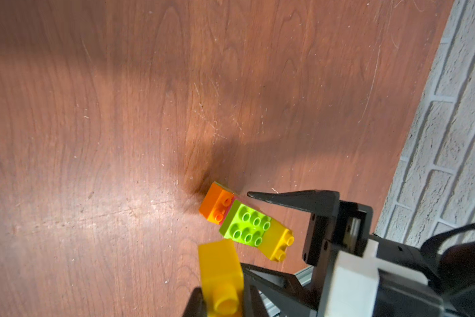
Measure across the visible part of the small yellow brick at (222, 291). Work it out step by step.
Real size ≈ 1.4 cm
Endpoints: (202, 293), (242, 290)
Size in the image = √((242 - 202)² + (293 - 290)²) = 40 px
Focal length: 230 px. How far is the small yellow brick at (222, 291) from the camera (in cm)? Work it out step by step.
Depth = focal length · real size / size in the image = 230 · 1.4 / 40 = 8.1 cm
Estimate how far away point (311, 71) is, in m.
0.289
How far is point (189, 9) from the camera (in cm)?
19.2
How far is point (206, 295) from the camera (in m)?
0.081
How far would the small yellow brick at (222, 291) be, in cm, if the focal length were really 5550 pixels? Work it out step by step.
Depth = focal length · real size / size in the image = 5550 · 1.4 / 40 = 194.2 cm
